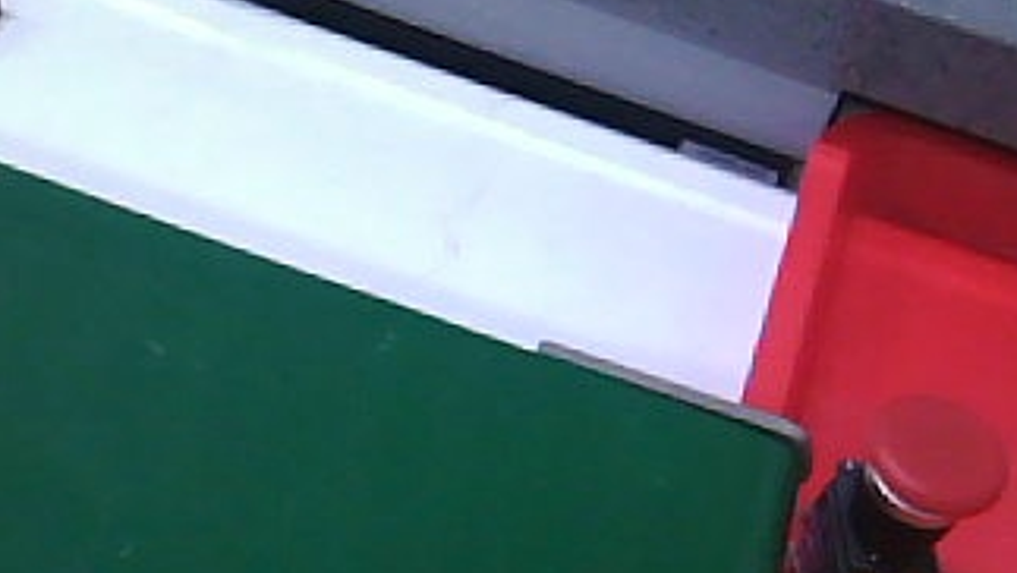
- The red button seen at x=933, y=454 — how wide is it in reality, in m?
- The estimated width of the red button seen at x=933, y=454 is 0.04 m.
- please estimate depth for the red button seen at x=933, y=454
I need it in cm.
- The red button seen at x=933, y=454 is at a depth of 41 cm.
